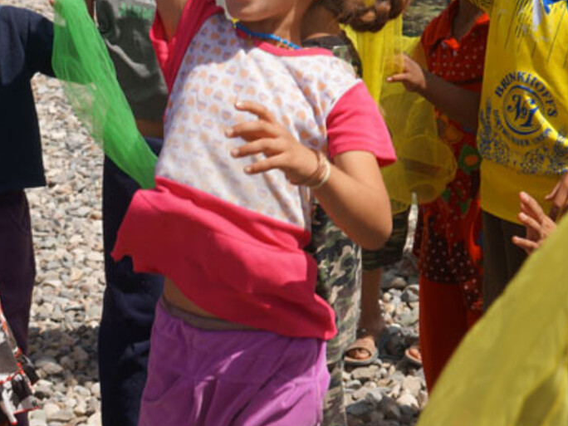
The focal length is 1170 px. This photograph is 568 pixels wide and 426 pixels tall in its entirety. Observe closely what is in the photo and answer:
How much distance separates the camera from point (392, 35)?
3.36m

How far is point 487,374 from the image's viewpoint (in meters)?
1.43

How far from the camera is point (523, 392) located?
1.40m

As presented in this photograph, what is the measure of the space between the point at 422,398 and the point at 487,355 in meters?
2.93

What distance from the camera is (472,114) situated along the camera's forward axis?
3601 mm

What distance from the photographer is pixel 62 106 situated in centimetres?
815

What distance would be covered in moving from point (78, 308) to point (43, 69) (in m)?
1.76

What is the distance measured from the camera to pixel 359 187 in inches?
92.1

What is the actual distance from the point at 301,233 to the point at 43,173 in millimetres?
1492

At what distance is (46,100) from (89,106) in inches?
202

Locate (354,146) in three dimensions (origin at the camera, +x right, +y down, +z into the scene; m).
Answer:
(0.14, -0.14, 2.40)

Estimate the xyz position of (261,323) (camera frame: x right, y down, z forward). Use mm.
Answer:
(-47, 228, 2451)

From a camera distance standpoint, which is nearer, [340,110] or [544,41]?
[340,110]

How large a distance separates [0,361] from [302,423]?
1016 mm

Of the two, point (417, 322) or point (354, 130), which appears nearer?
point (354, 130)

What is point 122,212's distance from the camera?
11.8ft

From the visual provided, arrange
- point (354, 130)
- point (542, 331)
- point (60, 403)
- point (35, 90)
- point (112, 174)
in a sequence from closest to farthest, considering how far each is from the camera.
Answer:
1. point (542, 331)
2. point (354, 130)
3. point (112, 174)
4. point (60, 403)
5. point (35, 90)

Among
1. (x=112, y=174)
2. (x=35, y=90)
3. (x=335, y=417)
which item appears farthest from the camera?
(x=35, y=90)

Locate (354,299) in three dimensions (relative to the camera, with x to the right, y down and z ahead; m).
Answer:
(0.18, 0.22, 3.09)

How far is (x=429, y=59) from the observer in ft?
12.5

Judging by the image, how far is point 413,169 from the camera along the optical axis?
371 cm

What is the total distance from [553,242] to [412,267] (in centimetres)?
404

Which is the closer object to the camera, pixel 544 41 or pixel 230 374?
pixel 230 374
